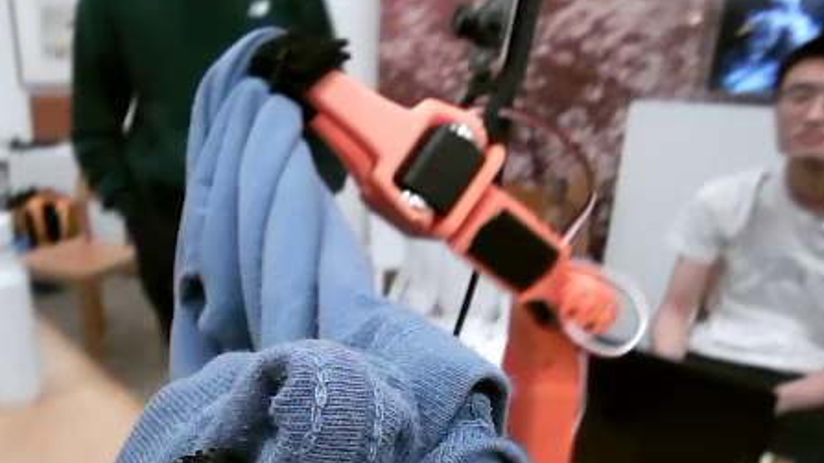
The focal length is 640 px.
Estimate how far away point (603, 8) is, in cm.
203.6
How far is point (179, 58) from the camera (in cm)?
106.3
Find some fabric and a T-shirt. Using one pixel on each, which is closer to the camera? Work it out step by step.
Fabric: at (163, 8), depth ≈ 104.1 cm
T-shirt: at (806, 279), depth ≈ 116.4 cm
Compare the depths: 104.1 < 116.4
Closer: fabric
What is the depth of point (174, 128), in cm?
110.4
